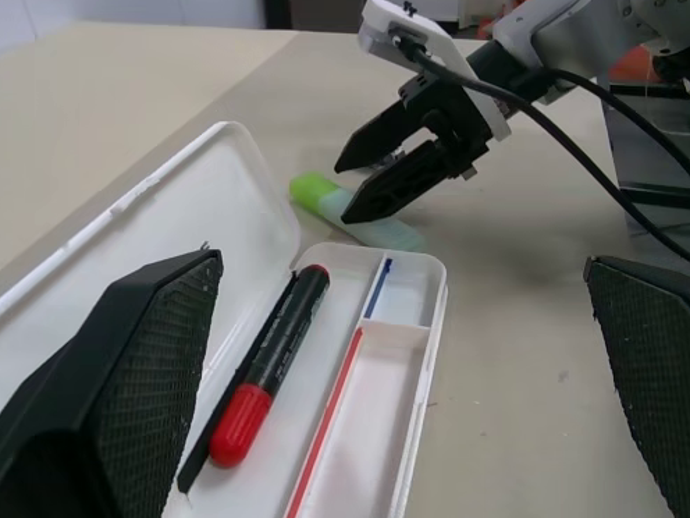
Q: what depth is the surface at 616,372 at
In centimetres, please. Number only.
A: 9.1
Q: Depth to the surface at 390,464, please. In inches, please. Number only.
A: 8.7
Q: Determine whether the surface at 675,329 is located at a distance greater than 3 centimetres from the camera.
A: yep
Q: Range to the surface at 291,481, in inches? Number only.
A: 8.7
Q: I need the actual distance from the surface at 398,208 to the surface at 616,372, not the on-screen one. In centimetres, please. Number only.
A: 25.7
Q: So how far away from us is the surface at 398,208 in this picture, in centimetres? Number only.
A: 34.3
